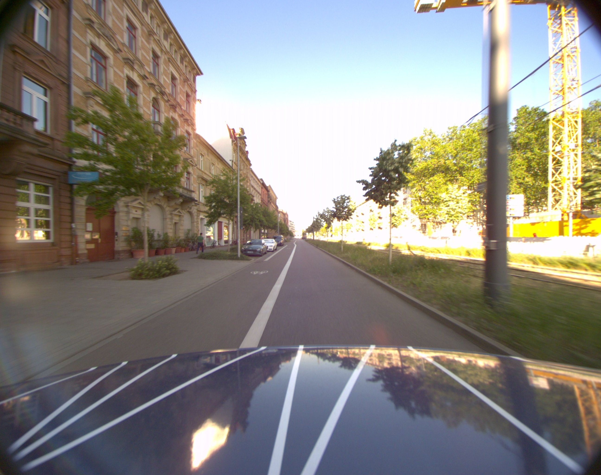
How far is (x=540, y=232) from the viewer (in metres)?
20.8

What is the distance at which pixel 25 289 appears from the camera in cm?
627

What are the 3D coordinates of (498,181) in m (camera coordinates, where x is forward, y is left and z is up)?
(3.65, -3.40, 1.01)

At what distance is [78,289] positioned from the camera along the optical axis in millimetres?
6529

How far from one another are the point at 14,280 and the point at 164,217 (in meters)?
10.7

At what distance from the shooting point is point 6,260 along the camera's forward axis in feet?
25.9

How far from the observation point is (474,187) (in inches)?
1686

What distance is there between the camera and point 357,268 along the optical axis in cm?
1034

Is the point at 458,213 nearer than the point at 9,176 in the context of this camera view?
No

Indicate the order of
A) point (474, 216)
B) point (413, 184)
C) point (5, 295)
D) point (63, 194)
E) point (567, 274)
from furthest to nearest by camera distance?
point (474, 216) → point (413, 184) → point (63, 194) → point (567, 274) → point (5, 295)

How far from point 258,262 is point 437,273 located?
10887 mm

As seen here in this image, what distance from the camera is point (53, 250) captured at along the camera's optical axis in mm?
9506

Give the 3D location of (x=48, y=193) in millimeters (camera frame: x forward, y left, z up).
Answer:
(9480, 11391, 2087)

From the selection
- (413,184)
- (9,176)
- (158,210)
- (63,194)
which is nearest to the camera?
(9,176)

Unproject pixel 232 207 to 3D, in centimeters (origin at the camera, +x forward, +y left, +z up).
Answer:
(1797, 587, 272)

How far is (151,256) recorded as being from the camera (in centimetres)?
1458

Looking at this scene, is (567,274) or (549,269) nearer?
(567,274)

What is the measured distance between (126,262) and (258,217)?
1682cm

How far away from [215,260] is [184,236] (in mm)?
8687

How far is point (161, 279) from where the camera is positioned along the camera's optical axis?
26.7 ft

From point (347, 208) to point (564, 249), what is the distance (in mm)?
12598

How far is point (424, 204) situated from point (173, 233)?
42262 mm
